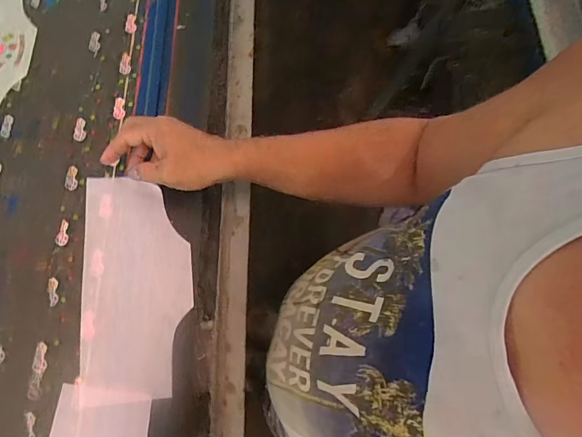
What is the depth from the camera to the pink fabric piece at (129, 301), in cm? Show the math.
Edges: (143, 181), (132, 396)
Physical size parallel to the image plane ≈ 26.9 cm
Size in the image = √((143 − 132)² + (396 − 181)²) = 215 px
Focal length ≈ 400 px
Distance = focal length × physical size ÷ size in the image = 400 × 26.9 ÷ 215 = 50.0 cm
